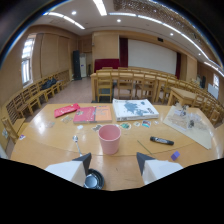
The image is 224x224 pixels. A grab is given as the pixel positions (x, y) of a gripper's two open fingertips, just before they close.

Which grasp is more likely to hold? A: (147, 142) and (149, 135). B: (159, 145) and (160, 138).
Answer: B

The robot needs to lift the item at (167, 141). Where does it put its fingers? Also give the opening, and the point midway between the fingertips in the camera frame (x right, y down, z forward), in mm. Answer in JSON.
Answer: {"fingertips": [[162, 147], [164, 138]], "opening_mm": 66, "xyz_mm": [250, 145, 350]}

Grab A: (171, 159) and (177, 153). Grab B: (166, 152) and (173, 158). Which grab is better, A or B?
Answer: A

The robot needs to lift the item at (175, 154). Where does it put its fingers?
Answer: [[171, 150], [177, 162]]

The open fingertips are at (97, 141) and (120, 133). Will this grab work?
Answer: Yes

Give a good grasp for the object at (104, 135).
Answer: [[97, 137], [122, 136]]

